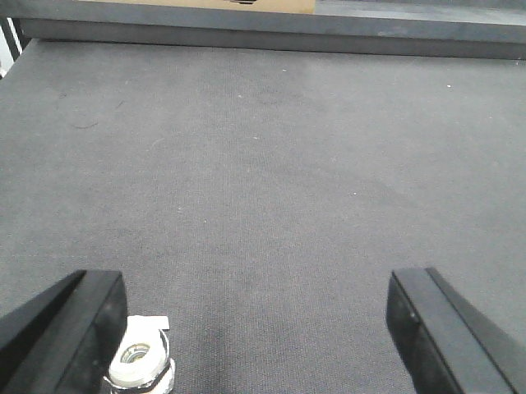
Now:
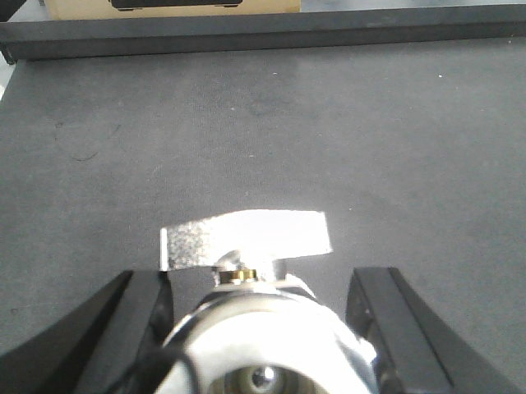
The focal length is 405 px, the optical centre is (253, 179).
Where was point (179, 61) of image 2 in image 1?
[190, 52]
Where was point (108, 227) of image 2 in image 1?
[100, 189]
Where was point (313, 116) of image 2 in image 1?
[320, 109]
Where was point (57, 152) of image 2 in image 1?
[57, 118]
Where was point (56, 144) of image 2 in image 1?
[56, 111]
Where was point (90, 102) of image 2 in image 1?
[97, 79]
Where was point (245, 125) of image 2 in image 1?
[251, 112]
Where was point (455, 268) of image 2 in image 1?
[465, 256]
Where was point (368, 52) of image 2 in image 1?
[377, 61]
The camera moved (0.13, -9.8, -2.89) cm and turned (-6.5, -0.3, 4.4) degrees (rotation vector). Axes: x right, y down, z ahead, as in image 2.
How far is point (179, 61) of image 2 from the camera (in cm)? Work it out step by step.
In image 1: (190, 52)
Lens distortion: small
Without the rotation = (190, 52) rotated by (6.5, 0.3, -4.4) degrees = (178, 5)
Shift in y = 5 - 61 = -56 px
Pixels from centre = 5 - 179 = -174 px
Depth = (focal length * move down - pixels from centre * move ahead) / shift = (405 * (-9.8) - (-174) * (-2.89)) / (-56) = (-3969 - 502.86) / (-56) = -4471.86 / (-56) = 79.9 cm
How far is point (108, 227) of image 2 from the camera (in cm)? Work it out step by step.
In image 1: (100, 189)
Lens distortion: small
Without the rotation = (100, 189) rotated by (6.5, 0.3, -4.4) degrees = (102, 155)
Shift in y = 155 - 227 = -72 px
Pixels from centre = 155 - 179 = -24 px
Depth = (focal length * move down - pixels from centre * move ahead) / shift = (405 * (-9.8) - (-24) * (-2.89)) / (-72) = (-3969 - 69.36) / (-72) = -4038.36 / (-72) = 56.1 cm
